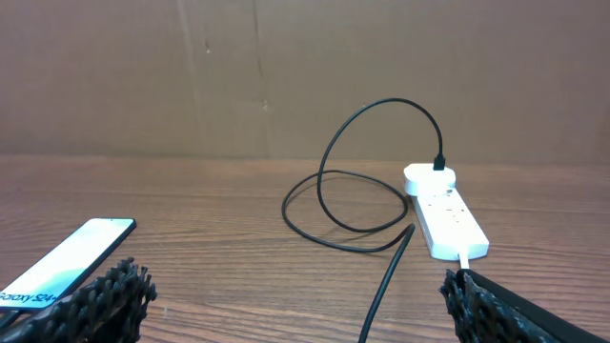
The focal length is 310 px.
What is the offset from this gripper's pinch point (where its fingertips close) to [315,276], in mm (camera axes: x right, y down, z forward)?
(15, 85, 252)

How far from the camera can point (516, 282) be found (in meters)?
0.323

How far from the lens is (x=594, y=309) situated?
29.0cm

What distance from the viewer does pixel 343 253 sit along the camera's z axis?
1.243 ft

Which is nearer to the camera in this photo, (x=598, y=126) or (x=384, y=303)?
(x=384, y=303)

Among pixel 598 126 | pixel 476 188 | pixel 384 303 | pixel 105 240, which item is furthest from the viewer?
pixel 598 126

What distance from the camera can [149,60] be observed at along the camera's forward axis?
61.5 centimetres

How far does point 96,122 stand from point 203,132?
0.259 metres

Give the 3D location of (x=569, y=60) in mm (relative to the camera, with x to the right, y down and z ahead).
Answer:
(441, -181, 506)

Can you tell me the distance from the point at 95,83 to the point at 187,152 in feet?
0.784

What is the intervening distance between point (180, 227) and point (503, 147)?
58.9 cm

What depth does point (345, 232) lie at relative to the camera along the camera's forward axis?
41.6cm

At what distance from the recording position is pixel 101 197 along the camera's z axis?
540 mm

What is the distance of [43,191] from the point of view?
57.2 centimetres

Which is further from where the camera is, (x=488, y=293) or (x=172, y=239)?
(x=172, y=239)

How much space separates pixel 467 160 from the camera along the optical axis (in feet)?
1.976

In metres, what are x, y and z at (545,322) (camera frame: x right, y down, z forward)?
(0.049, 0.031, 0.062)

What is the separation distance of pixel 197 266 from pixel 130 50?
1.579ft

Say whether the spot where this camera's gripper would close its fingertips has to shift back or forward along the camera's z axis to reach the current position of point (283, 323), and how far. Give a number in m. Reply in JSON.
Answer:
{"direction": "forward", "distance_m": 0.199}

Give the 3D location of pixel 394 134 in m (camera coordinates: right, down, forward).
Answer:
(0.180, -0.069, 0.605)

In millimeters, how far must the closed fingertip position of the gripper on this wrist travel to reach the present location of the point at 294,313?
234

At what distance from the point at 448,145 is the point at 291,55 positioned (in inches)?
13.61

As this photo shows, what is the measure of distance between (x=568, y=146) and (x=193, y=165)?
2.391 ft

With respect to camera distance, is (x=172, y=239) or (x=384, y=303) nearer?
(x=384, y=303)

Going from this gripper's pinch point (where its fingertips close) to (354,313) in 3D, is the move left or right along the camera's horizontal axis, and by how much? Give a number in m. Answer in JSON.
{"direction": "right", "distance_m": 0.051}

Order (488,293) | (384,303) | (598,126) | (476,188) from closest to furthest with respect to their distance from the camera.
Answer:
(488,293), (384,303), (476,188), (598,126)

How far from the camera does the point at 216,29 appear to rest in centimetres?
56.8
